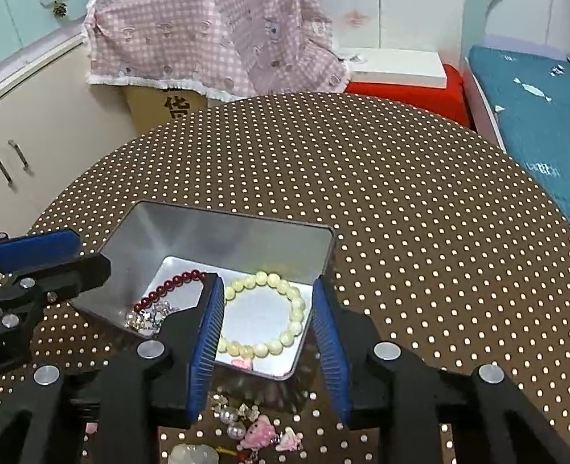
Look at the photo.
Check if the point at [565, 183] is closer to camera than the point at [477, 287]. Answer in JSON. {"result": false}
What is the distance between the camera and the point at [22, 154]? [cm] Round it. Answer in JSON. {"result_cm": 76}
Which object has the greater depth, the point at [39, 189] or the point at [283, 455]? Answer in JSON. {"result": "point at [39, 189]"}
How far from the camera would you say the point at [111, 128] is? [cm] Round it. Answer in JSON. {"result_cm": 109}
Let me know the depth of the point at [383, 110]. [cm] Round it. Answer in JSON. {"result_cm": 41}
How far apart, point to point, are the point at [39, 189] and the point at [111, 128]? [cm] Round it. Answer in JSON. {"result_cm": 36}
